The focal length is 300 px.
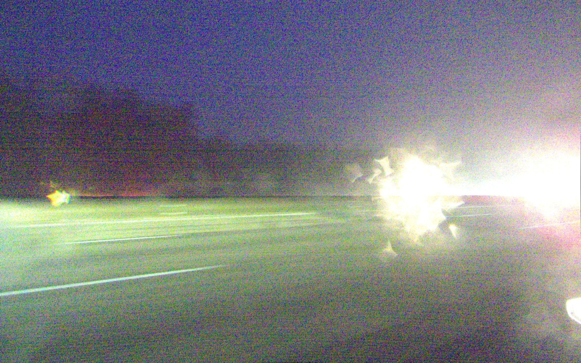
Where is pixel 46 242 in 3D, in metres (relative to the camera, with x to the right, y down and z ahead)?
(-5.91, 1.35, 7.15)

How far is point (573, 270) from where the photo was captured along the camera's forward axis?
18.0 ft

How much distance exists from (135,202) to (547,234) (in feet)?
48.8

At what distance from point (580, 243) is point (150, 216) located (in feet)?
47.3

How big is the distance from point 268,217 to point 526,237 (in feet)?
29.5

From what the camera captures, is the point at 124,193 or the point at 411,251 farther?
the point at 124,193

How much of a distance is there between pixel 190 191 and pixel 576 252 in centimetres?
1550

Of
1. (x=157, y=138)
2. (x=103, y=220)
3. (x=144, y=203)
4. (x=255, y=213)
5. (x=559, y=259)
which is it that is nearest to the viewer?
(x=559, y=259)

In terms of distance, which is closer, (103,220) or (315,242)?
(315,242)

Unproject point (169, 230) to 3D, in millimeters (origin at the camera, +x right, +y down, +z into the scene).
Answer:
(-3723, 1366, 8995)

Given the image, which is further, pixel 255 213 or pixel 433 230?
pixel 255 213

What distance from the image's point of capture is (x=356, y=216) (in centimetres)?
1400

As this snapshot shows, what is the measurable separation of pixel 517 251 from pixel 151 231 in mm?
9497

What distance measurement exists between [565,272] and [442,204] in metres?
18.0

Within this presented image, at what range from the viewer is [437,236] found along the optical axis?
8.75 metres

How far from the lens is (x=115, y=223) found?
10280mm

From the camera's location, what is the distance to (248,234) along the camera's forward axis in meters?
8.66

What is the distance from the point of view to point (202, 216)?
12573 millimetres

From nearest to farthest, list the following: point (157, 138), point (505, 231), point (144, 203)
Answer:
point (505, 231), point (144, 203), point (157, 138)

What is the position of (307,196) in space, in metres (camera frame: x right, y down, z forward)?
(0.84, 0.68, 16.87)

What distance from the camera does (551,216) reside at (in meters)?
14.5

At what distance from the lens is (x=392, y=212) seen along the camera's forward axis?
49.5 feet

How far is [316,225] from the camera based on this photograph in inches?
416
